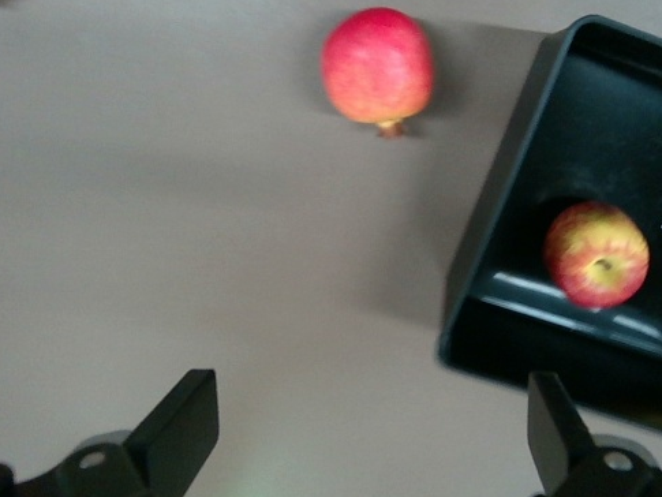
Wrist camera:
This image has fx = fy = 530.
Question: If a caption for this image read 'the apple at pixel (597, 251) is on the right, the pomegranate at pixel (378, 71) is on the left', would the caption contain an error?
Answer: No.

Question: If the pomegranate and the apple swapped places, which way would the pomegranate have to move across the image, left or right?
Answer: Right.

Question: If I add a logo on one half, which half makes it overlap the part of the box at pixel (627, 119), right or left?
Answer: Right.

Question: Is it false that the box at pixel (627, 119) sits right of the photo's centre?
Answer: No.

